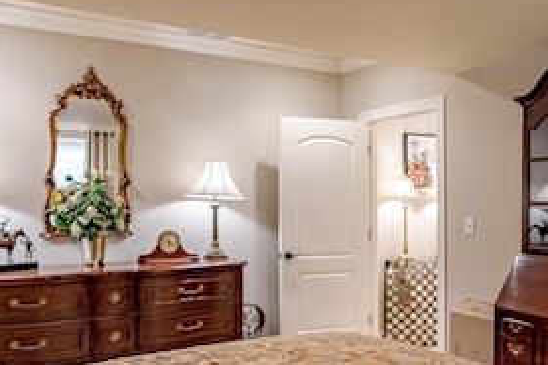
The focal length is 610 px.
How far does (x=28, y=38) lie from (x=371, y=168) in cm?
281

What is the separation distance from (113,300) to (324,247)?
185 cm

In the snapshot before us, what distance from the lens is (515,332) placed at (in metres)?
3.32

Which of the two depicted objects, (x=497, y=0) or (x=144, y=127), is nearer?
(x=497, y=0)

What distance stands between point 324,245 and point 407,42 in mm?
1922

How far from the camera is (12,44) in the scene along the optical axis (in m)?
4.23

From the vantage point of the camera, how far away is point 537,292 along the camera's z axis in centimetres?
329

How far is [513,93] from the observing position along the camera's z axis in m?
4.06

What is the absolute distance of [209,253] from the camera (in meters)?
4.56

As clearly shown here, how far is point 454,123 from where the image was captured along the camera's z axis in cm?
451

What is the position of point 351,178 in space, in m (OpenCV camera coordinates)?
(0.66, -0.02, 5.13)

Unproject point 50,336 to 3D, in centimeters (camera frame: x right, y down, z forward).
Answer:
(-132, 92, 359)

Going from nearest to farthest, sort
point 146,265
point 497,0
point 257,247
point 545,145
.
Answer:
point 497,0 → point 545,145 → point 146,265 → point 257,247

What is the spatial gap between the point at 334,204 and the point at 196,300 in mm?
1513

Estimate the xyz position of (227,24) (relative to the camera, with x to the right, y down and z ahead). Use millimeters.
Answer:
(-242, -834, 3380)

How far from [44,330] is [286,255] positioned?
192cm

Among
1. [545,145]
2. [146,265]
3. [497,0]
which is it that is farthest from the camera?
[146,265]

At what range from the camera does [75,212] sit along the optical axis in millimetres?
4081

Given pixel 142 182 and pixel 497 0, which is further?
pixel 142 182

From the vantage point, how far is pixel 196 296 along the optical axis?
410 cm

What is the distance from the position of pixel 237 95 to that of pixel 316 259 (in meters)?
1.48

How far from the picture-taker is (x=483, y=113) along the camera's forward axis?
4266 mm
